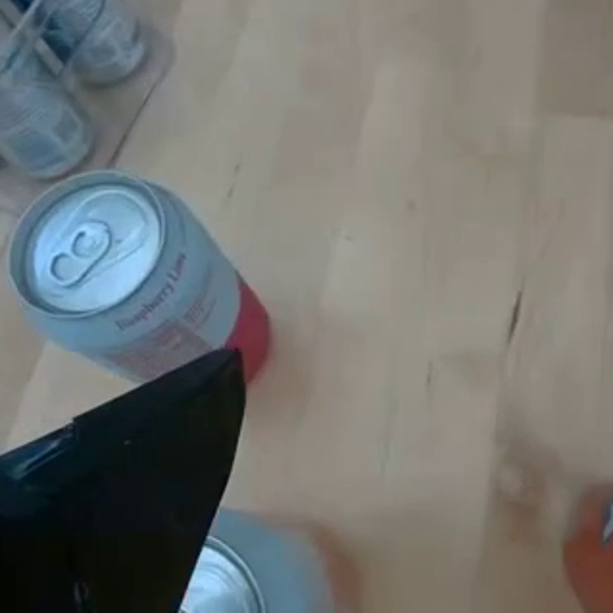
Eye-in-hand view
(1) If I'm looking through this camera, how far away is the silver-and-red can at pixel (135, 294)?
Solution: 204 millimetres
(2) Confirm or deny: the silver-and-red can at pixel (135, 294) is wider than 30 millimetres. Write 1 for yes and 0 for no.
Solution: 1
